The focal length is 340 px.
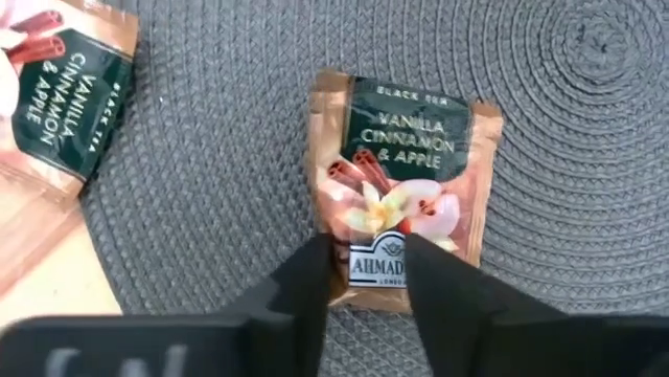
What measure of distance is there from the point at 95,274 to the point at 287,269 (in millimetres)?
80

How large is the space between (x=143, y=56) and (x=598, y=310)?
0.601 feet

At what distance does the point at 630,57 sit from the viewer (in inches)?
4.82

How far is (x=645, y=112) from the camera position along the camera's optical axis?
0.123m

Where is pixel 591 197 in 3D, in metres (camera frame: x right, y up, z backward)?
(0.092, -0.002, -0.122)

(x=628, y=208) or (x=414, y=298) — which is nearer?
(x=414, y=298)

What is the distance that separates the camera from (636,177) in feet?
0.403

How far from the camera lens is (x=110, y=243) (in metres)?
0.112

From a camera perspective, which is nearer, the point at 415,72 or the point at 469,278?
the point at 469,278

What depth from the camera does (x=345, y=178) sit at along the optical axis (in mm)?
105

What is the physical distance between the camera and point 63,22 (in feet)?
0.350

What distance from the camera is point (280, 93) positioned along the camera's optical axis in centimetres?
11.5

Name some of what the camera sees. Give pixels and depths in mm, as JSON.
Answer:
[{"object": "packet", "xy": [399, 187], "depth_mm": 106}]

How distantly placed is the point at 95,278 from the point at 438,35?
0.145 meters

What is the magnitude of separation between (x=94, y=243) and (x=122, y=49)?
0.065m

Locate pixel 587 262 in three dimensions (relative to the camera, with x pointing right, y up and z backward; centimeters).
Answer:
(9.1, -2.6, -12.2)

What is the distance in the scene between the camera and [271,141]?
4.53 inches

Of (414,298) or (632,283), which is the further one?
(632,283)
